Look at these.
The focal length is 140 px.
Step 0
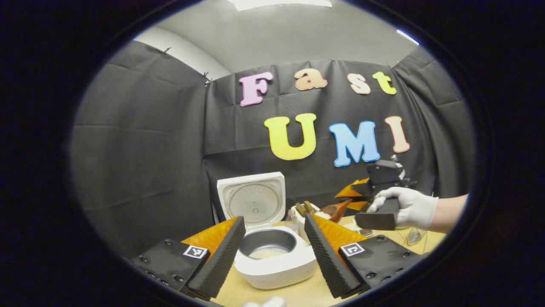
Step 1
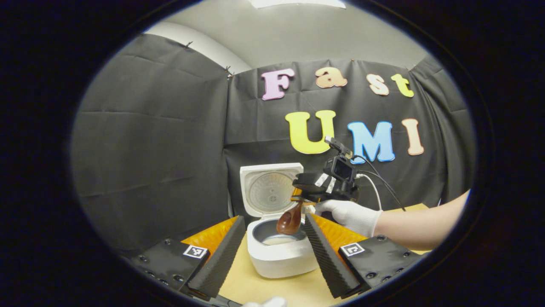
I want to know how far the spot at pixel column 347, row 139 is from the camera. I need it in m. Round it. 0.86
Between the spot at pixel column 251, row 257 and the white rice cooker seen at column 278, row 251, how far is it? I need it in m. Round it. 0.08
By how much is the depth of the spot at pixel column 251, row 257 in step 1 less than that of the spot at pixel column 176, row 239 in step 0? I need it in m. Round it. 0.27
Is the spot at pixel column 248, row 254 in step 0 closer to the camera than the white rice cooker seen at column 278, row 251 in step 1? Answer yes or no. No.
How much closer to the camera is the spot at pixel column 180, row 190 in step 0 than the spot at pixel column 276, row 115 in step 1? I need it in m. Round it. 0.29
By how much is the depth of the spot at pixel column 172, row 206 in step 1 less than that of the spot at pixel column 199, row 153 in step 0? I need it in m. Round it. 0.35
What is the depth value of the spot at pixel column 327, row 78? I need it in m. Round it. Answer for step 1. 0.91
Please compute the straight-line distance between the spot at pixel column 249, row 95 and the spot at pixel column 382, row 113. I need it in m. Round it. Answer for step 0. 1.14
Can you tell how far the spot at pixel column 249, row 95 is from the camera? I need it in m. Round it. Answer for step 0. 1.03
